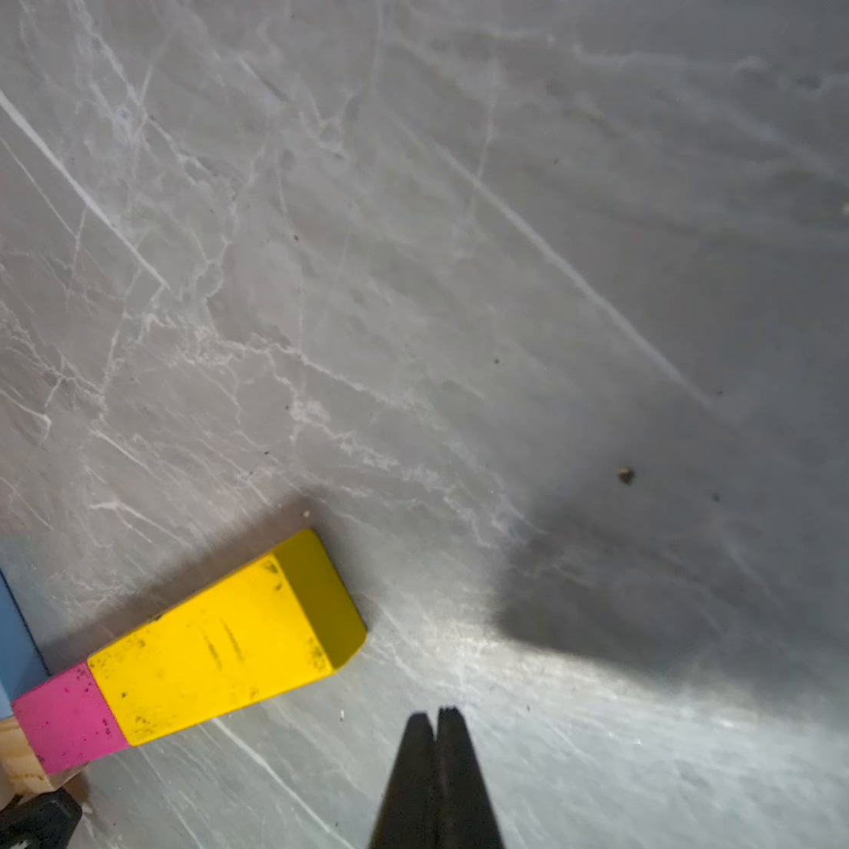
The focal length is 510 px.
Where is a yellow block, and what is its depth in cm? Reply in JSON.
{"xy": [267, 632], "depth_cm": 11.9}
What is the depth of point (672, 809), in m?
0.104
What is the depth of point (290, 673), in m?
0.120
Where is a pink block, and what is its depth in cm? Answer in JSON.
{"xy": [64, 714], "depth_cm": 16.8}
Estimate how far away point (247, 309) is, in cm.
12.1
